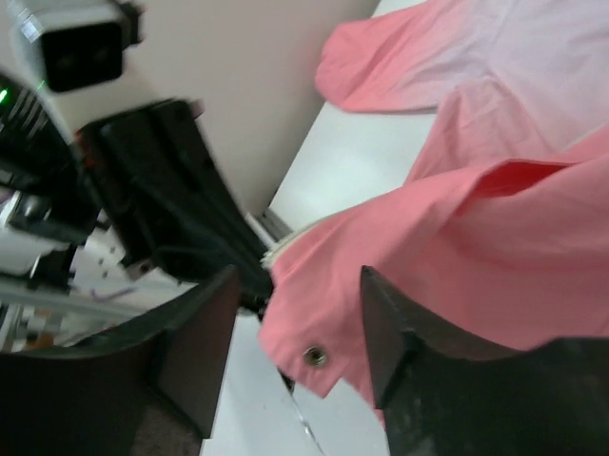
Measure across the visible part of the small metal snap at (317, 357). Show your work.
Physical span ≈ 1.2 cm
Opposite edges: (304, 357), (327, 357)
Apparent span = 327 − 304 = 23 px
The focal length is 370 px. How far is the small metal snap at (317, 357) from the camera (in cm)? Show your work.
Depth = focal length × physical span / apparent span = 370 × 1.2 / 23 = 19.3 cm
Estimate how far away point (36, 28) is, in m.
0.162
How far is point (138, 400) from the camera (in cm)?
6.4
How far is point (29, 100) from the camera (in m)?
0.231
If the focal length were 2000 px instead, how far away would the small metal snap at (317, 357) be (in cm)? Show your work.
Depth = focal length × physical span / apparent span = 2000 × 1.2 / 23 = 104.3 cm
